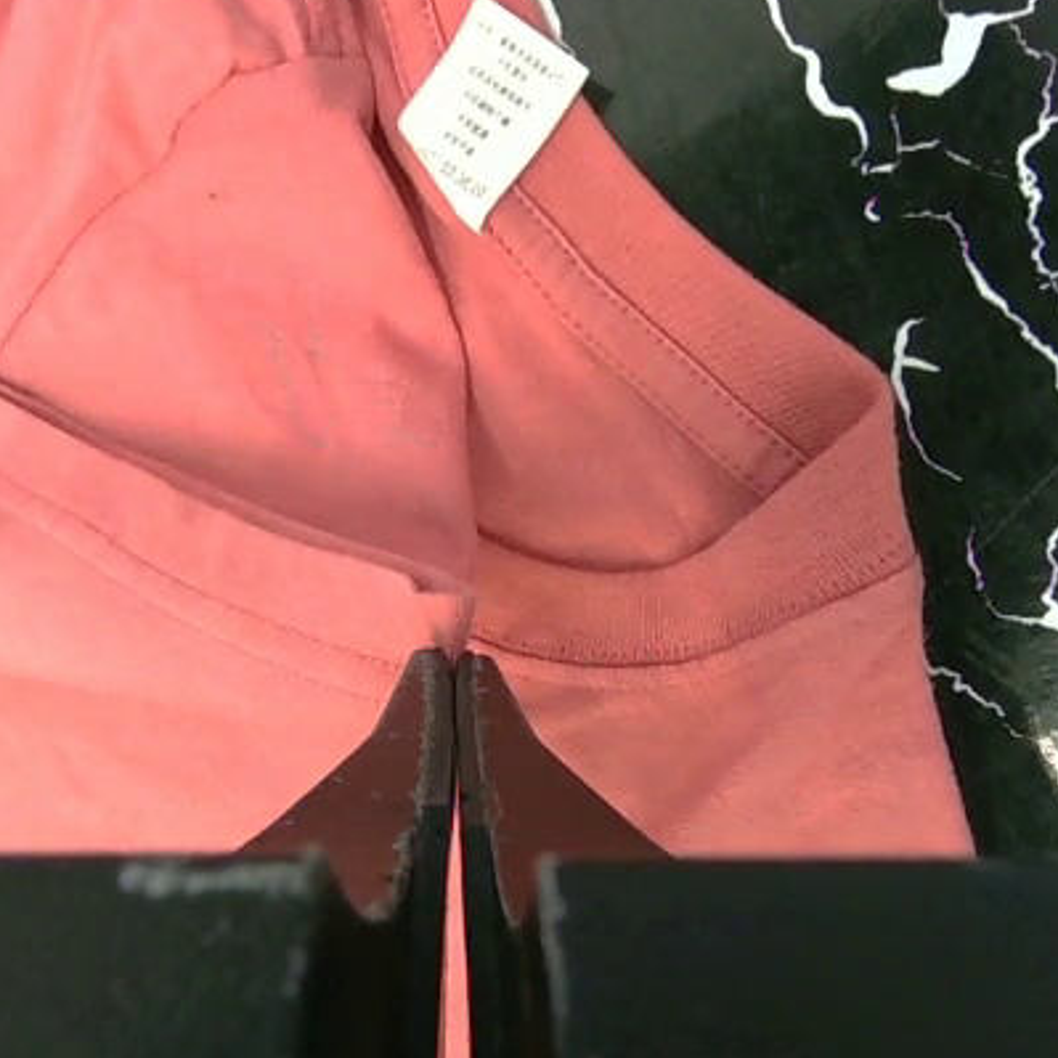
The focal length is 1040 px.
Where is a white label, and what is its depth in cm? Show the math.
Pixel: (489, 107)
Edges: (436, 182), (536, 32)
Span in the image = √((536 − 436)² + (182 − 32)²) = 180 px
Physical span ≈ 3.1 cm
Distance from the camera = focal length × physical span / span in the image = 1040 × 3.1 / 180 = 17.9 cm
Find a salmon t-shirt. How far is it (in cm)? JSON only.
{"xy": [51, 505], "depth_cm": 22.8}
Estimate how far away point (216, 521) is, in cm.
20.6
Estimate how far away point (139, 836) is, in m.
0.252
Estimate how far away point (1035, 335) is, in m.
0.164
